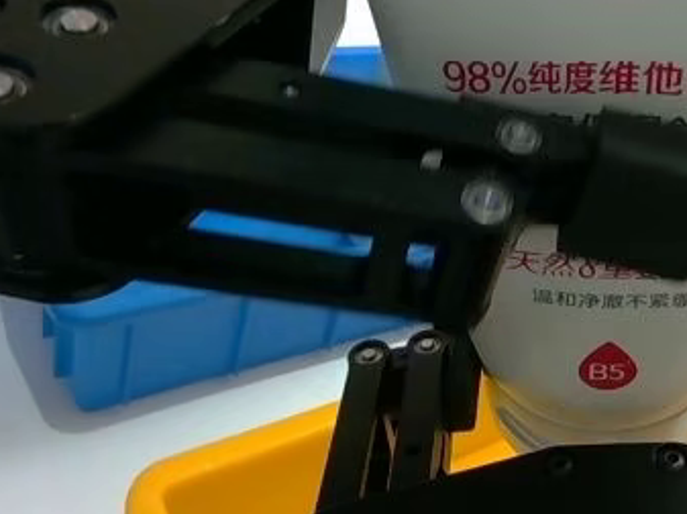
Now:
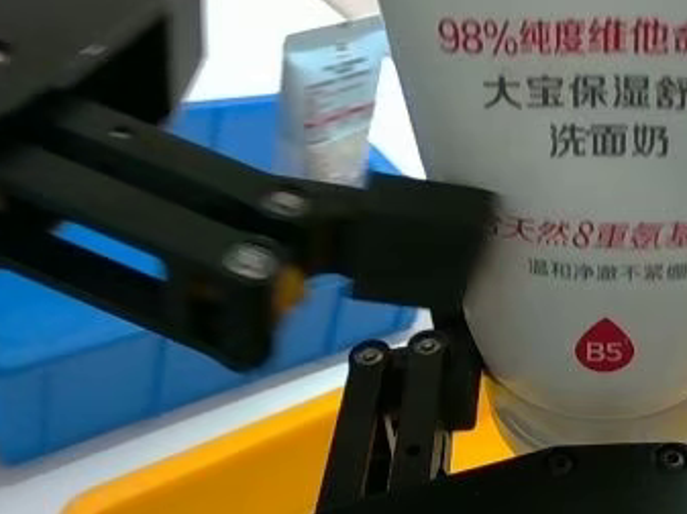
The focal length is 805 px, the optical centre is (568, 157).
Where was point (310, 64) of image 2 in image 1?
hidden
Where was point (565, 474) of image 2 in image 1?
on the gripper
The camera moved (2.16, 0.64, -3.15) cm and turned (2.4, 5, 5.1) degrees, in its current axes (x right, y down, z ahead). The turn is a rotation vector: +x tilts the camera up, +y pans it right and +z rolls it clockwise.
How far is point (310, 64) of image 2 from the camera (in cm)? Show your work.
Same point in image 1: hidden, so can't triangulate
Estimated depth ≈ 38.9 cm
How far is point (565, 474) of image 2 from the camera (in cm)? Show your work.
Same point in image 1: it moves with the camera, so can't triangulate
Estimated depth ≈ 11.8 cm
